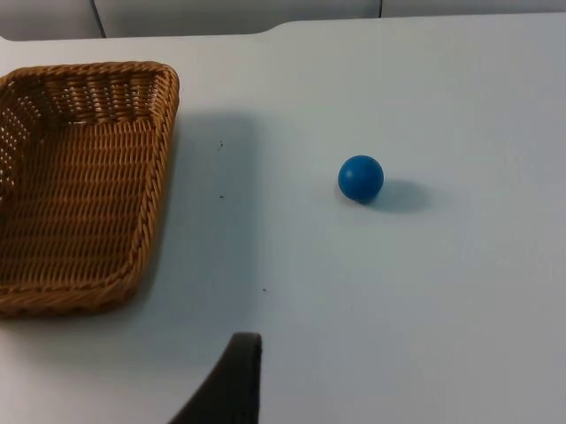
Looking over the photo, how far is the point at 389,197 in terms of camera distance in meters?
0.527

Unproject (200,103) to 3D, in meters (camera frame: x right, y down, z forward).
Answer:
(-0.097, -0.147, 0.640)

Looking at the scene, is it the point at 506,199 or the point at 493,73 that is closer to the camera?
the point at 506,199

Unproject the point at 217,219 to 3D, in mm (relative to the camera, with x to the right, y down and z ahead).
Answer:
(-63, -8, 520)

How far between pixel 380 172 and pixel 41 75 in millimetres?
362

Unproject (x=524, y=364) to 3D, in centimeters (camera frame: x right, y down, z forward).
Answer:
(18.2, 10.3, 40.9)

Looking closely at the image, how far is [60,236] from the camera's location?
498mm

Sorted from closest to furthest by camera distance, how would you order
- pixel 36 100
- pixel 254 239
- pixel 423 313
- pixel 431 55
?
pixel 423 313
pixel 254 239
pixel 36 100
pixel 431 55

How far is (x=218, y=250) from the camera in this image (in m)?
0.495

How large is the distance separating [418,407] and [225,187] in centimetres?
27.9

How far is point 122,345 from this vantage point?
43.7 centimetres

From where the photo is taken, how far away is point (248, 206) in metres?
0.529

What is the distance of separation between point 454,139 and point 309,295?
0.250 metres

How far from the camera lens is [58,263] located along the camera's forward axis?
1.566 feet

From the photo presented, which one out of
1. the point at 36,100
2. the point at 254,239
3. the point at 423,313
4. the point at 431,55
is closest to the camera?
the point at 423,313

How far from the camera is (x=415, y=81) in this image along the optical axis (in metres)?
0.645

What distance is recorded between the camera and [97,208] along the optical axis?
1.699ft

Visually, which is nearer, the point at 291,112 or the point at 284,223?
the point at 284,223

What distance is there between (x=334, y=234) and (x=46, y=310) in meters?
0.254

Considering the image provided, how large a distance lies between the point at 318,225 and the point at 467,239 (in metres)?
0.134

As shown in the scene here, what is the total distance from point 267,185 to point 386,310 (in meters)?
0.181

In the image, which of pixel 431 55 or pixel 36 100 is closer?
pixel 36 100

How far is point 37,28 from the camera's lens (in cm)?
78.8
